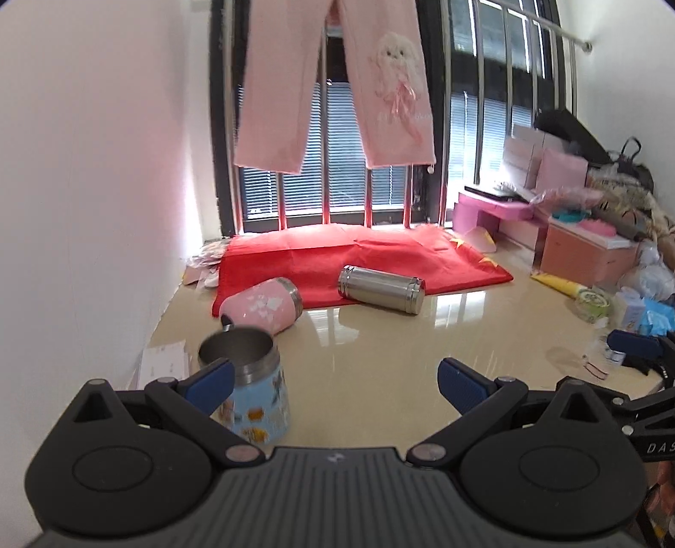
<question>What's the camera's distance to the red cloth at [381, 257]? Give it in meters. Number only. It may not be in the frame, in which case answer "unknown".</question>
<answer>0.735</answer>
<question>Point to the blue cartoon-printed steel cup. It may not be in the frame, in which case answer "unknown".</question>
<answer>[252, 381]</answer>
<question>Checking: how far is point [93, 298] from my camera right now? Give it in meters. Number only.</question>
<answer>0.319</answer>
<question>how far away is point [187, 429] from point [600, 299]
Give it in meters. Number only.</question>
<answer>0.714</answer>
